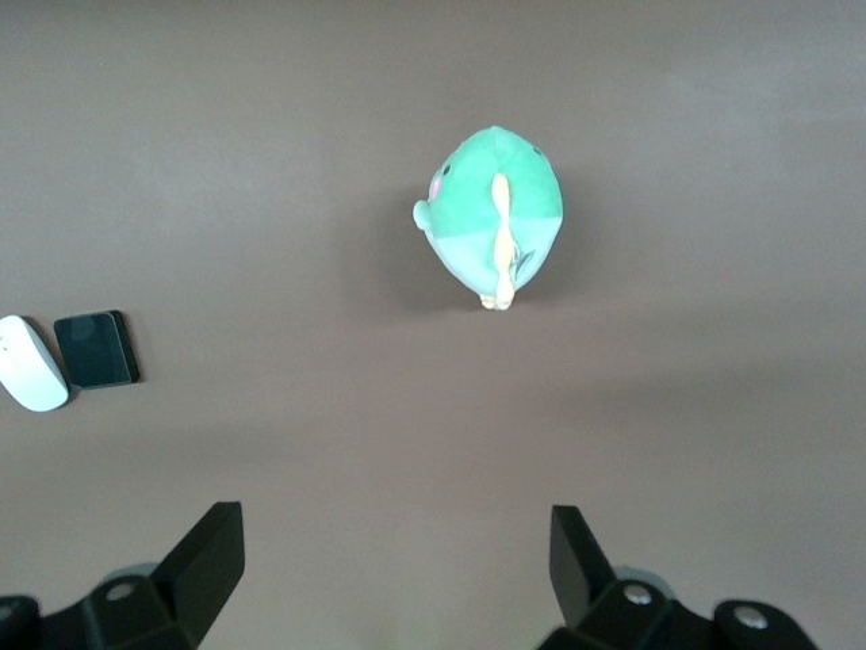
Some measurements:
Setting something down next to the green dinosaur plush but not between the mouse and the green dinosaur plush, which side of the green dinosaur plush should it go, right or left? Right.
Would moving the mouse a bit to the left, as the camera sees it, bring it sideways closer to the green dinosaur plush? No.
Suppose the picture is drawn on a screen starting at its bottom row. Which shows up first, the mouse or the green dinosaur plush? The mouse.
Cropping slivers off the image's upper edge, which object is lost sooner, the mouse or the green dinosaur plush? The green dinosaur plush.
